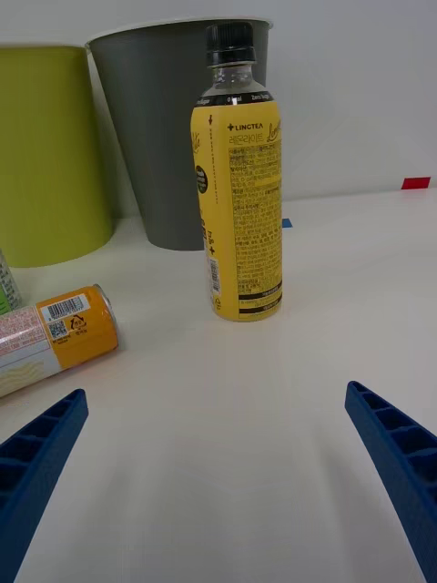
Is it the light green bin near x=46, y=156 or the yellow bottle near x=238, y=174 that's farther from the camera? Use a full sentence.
Comparing how far the light green bin near x=46, y=156 and the yellow bottle near x=238, y=174 are from the camera, the farther is the light green bin.
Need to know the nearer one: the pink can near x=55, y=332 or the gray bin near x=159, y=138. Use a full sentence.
Looking at the pink can near x=55, y=332 and the gray bin near x=159, y=138, the camera sits closer to the pink can.
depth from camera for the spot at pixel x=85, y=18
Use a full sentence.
In camera coordinates, the spot at pixel x=85, y=18 has a depth of 44.2 cm.
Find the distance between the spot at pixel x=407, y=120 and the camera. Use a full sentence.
The spot at pixel x=407, y=120 lies at roughly 53.5 cm from the camera.
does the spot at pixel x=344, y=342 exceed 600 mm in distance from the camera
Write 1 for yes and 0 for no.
0
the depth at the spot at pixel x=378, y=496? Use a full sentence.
The spot at pixel x=378, y=496 sits 16.7 cm from the camera.
